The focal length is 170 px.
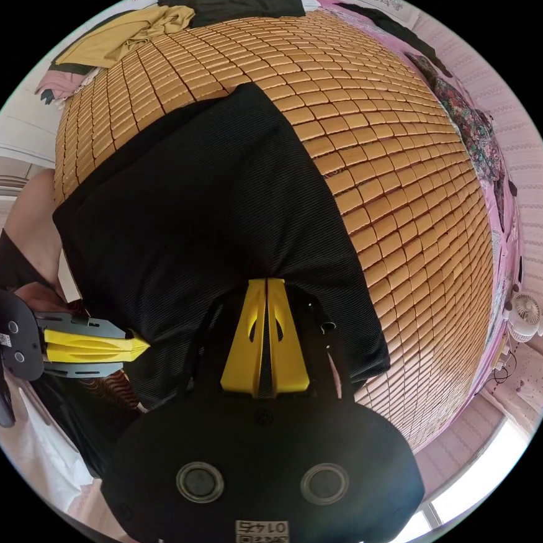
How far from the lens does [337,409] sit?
0.04 metres

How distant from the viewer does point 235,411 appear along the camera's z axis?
42mm

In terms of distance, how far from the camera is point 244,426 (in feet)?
0.12

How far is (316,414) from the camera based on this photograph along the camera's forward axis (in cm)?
4.2
